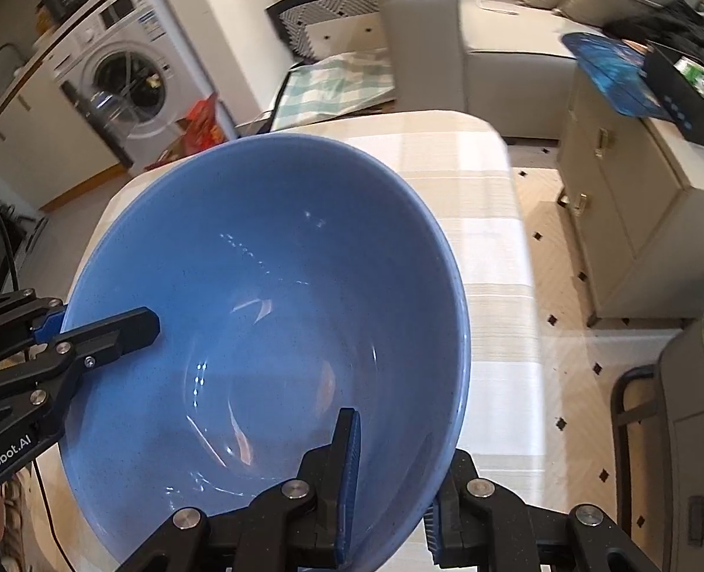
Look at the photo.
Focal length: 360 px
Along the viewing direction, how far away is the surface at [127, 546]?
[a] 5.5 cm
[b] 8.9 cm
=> b
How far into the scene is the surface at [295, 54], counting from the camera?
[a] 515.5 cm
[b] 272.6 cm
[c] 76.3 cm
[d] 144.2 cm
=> d
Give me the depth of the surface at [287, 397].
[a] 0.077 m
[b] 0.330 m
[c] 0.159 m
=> c
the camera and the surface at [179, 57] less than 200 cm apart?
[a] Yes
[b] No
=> a
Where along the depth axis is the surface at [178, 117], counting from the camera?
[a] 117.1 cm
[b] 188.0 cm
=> a
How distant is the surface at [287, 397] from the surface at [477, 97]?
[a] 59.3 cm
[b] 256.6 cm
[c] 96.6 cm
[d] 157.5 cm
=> c
